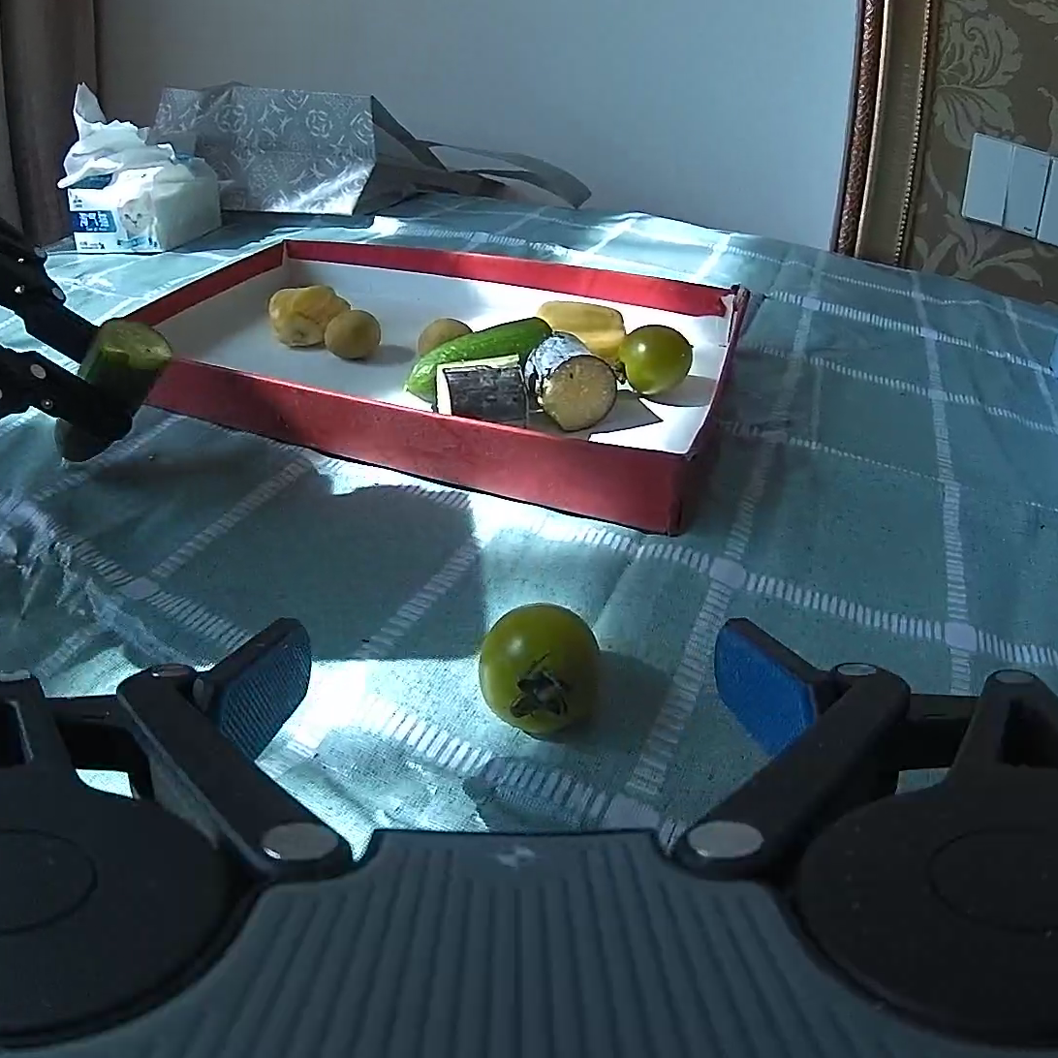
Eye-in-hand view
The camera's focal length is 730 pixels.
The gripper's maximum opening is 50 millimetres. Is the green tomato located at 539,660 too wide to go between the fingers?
No

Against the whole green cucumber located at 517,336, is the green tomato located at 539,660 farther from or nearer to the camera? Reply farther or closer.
Closer

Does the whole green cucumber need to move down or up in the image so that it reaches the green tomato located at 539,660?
Down

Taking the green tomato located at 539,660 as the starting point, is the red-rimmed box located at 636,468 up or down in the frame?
Up

